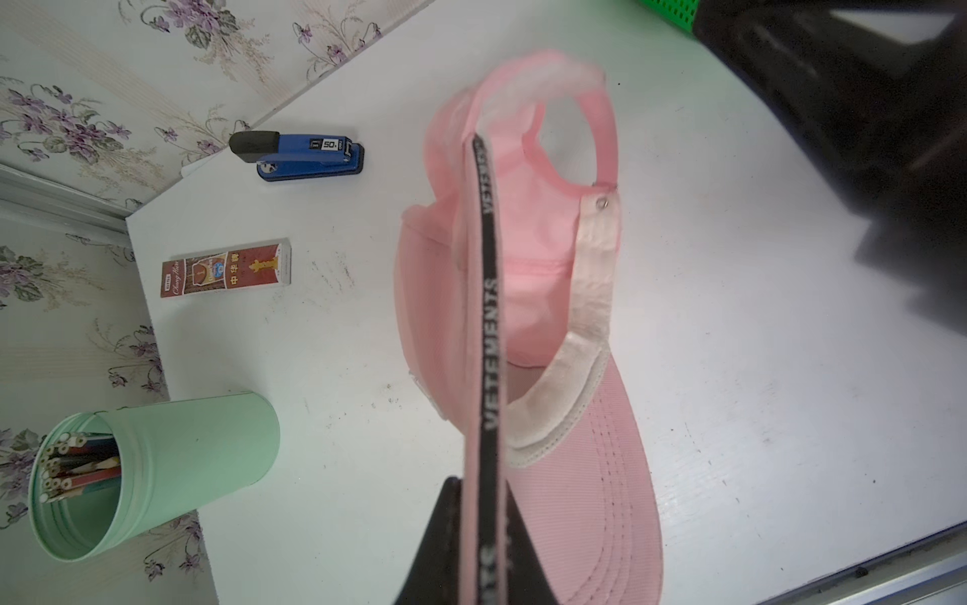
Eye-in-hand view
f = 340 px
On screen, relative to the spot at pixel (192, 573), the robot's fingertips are higher.
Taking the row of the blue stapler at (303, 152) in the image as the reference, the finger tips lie below it.
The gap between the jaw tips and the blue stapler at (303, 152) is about 43 centimeters.
